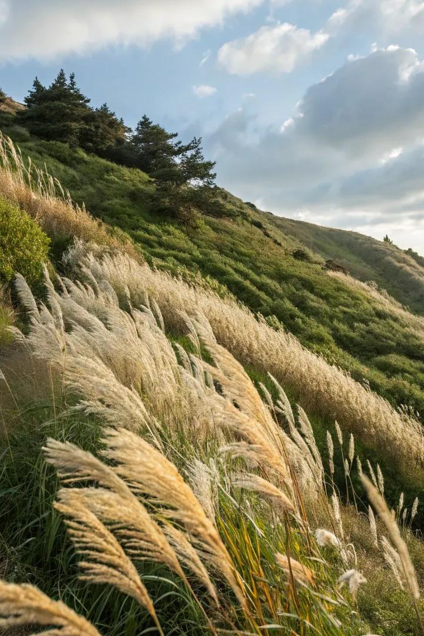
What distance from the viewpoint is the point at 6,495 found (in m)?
2.93

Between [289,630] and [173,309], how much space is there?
7.05 metres

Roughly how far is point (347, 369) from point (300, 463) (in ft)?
28.0

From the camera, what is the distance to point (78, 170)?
22.5 meters

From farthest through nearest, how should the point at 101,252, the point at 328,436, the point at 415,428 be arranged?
1. the point at 101,252
2. the point at 415,428
3. the point at 328,436

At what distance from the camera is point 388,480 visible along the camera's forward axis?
19.1 feet

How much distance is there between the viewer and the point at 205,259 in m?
17.7

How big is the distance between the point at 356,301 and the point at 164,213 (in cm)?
996

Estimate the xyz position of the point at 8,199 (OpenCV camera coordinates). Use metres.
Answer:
(-4.43, -2.60, 9.72)

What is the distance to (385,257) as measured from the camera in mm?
47077

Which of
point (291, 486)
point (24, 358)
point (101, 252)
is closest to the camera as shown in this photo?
point (291, 486)

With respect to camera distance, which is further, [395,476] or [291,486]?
[395,476]

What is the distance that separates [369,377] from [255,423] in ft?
35.0

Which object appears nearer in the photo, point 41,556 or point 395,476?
point 41,556

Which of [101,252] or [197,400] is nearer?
[197,400]

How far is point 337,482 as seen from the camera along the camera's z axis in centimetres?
551

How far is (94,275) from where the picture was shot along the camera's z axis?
28.7ft

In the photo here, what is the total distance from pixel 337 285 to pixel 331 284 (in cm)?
36

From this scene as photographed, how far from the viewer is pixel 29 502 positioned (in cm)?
279

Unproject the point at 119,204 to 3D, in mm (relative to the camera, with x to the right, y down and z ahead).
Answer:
(-4067, -5020, 19485)

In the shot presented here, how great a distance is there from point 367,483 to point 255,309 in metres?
13.8

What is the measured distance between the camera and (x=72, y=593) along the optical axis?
2152 mm

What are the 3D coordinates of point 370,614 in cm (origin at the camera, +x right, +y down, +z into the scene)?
(94, 175, 253)
